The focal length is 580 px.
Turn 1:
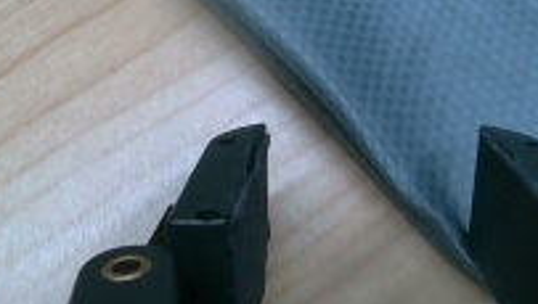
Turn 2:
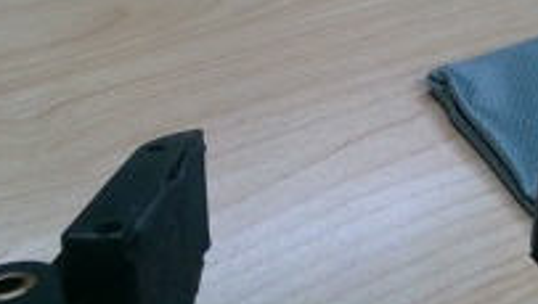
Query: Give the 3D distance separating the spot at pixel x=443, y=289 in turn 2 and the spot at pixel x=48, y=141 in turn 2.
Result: 140 mm.
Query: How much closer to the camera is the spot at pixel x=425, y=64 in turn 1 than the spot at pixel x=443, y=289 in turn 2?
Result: 61 mm.
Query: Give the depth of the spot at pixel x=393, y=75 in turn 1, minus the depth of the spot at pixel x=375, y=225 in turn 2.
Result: -74 mm.
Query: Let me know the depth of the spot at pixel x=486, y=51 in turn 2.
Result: 262 mm.
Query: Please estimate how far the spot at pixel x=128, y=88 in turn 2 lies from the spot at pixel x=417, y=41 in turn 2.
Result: 130 mm.
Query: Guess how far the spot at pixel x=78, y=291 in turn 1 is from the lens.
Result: 66 mm.
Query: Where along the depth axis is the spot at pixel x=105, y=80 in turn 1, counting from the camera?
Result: 126 mm.
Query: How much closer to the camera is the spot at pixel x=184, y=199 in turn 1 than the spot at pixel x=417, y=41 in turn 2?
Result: 183 mm.
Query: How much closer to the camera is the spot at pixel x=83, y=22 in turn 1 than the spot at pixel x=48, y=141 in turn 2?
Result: 68 mm.
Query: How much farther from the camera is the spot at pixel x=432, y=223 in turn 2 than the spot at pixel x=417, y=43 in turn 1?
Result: 74 mm.
